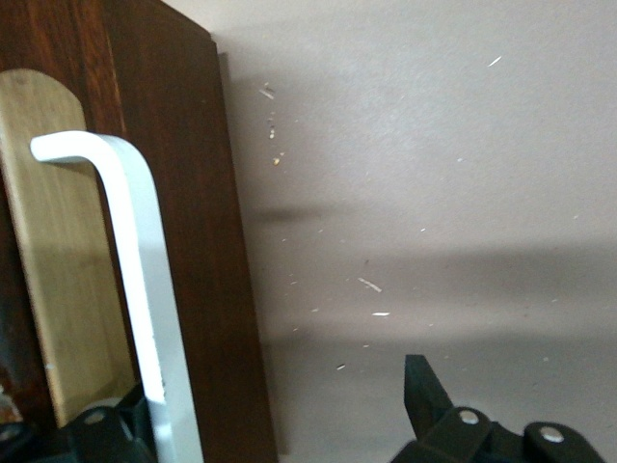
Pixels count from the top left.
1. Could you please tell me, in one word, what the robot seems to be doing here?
Opening
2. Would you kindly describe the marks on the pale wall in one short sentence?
The wall has scattered small chips and scratches on it.
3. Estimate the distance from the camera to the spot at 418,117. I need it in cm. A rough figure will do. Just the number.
22
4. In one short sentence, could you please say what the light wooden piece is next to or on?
The light wooden piece is on the dark brown wooden surface.
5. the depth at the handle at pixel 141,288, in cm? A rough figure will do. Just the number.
12
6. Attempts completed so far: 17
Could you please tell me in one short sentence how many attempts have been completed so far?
So far, 17 attempts have been completed.
